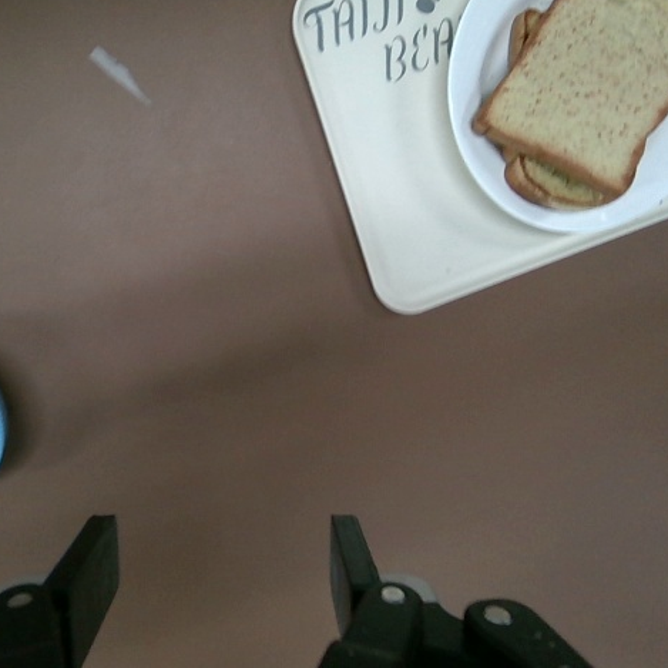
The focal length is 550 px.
| the top slice near [610, 61] left-right offset relative to the gripper | 25.5 cm to the right. |
| the top slice near [610, 61] approach depth from fingertips | 23.8 cm. |
| gripper-frame vertical shift to the top slice near [610, 61] | 23.0 cm up. |
